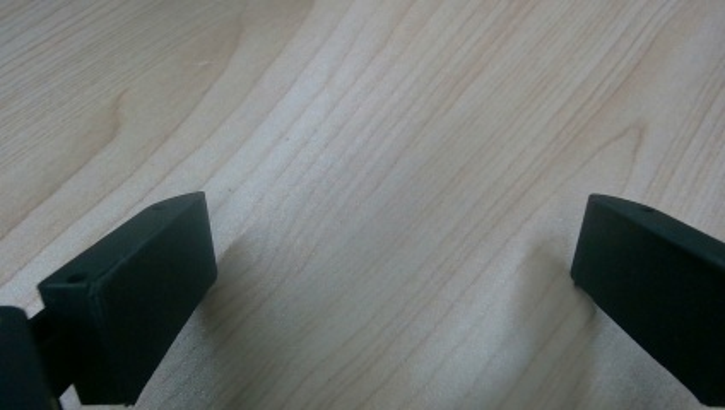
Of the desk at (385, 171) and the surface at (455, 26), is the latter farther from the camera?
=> yep
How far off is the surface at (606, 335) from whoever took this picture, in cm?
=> approx. 9.7 centimetres
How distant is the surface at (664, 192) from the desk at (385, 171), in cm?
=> approx. 8.7 centimetres
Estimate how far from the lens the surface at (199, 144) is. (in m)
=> approx. 0.119 metres
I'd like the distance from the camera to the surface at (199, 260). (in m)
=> approx. 0.079 metres
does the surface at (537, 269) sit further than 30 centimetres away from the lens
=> nope
